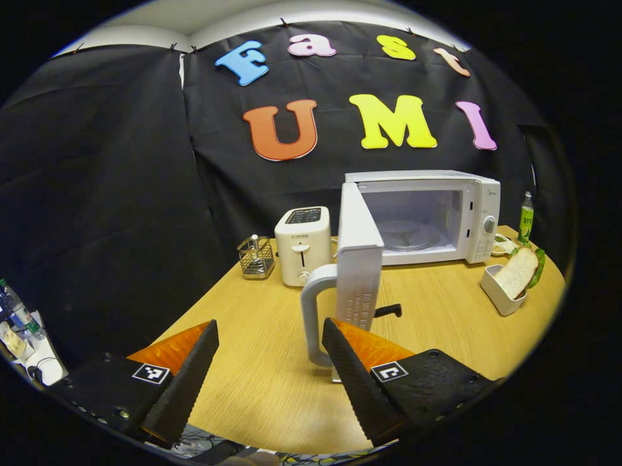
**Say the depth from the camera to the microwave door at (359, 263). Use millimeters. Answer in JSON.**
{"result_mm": 128}

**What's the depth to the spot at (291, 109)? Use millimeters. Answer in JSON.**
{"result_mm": 710}

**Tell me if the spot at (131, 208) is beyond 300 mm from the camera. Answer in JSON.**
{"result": true}

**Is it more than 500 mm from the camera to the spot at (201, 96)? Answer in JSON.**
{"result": true}

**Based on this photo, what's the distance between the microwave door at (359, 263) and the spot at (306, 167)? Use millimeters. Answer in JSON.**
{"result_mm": 724}

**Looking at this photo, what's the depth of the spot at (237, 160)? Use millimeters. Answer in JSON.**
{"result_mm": 767}

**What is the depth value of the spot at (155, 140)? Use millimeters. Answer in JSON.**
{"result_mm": 565}

